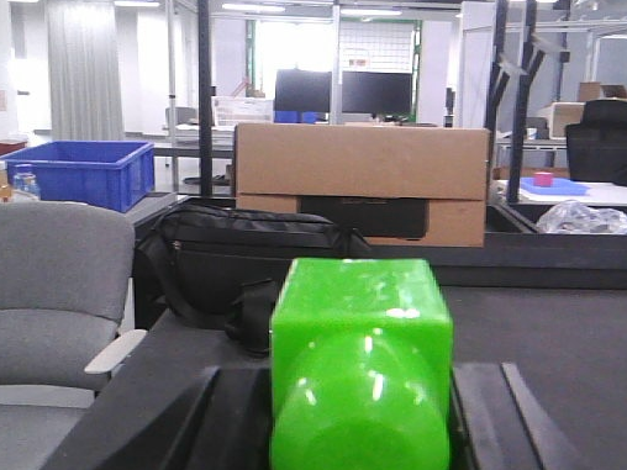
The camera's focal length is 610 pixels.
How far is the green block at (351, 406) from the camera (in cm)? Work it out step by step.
Physical size ≈ 2.5 cm
Edges: (275, 406), (447, 407)
Size in the image = √((447 − 275)² + (407 − 406)²) = 172 px
Depth = focal length × physical size ÷ size in the image = 610 × 2.5 ÷ 172 = 8.9 cm
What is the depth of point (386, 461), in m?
0.08
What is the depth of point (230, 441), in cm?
8.5
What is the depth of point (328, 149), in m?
1.07
